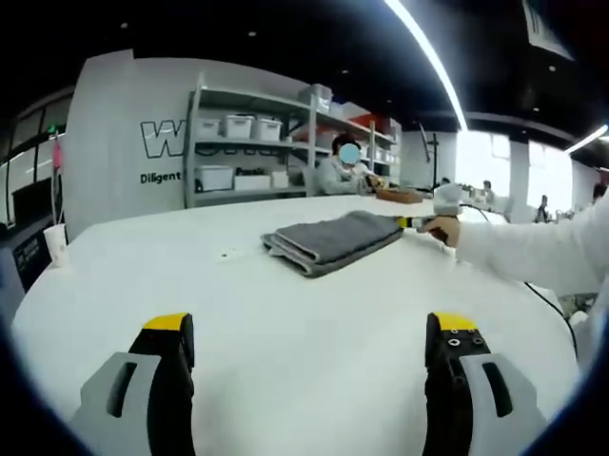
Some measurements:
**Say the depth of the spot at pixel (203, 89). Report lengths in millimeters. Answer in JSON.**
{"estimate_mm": 1443}

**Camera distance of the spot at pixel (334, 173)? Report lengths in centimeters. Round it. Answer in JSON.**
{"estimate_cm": 172}

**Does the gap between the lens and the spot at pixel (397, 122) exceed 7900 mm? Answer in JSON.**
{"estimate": false}

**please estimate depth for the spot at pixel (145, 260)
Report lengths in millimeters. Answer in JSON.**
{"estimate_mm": 283}

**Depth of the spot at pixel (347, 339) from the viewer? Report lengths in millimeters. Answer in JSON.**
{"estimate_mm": 164}

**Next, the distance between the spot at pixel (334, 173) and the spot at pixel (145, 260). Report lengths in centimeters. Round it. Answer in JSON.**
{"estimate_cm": 162}

